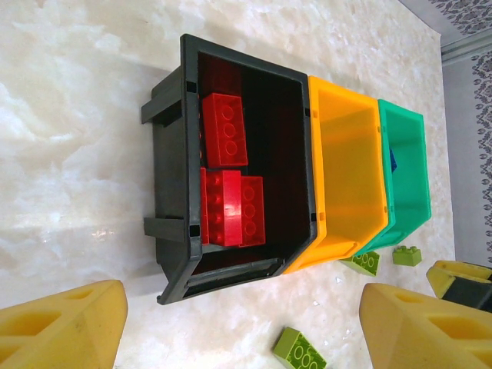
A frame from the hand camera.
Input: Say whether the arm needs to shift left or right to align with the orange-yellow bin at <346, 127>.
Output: Right.
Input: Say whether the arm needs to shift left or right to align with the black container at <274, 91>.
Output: Right.
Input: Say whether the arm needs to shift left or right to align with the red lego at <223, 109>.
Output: Left.
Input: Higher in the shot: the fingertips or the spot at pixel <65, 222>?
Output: The spot at pixel <65, 222>.
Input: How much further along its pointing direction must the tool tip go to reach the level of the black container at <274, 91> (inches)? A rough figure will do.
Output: 8 in.
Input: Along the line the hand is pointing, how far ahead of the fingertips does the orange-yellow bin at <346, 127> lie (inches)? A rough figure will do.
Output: 11 in.
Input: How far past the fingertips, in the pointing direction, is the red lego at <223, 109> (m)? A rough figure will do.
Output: 0.20 m.
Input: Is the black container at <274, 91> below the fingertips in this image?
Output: No.
